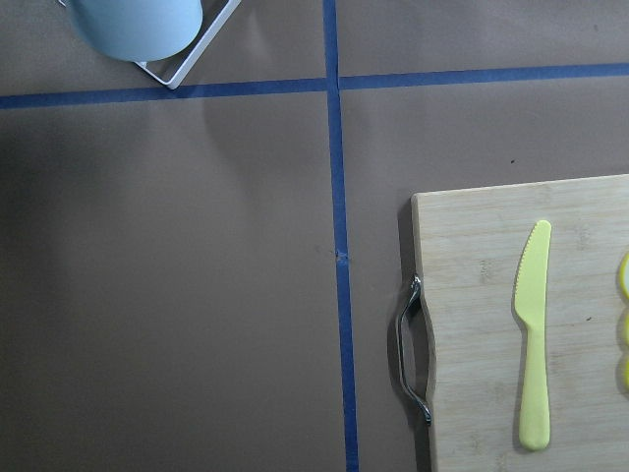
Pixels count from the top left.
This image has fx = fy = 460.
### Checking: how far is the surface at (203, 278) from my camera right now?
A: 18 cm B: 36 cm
B: 36 cm

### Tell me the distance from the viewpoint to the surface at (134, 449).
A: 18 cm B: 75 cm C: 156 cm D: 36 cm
D: 36 cm

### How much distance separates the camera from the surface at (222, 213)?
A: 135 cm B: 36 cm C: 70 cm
B: 36 cm

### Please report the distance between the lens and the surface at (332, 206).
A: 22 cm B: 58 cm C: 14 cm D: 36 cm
D: 36 cm

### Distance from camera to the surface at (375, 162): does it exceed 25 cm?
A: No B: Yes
B: Yes

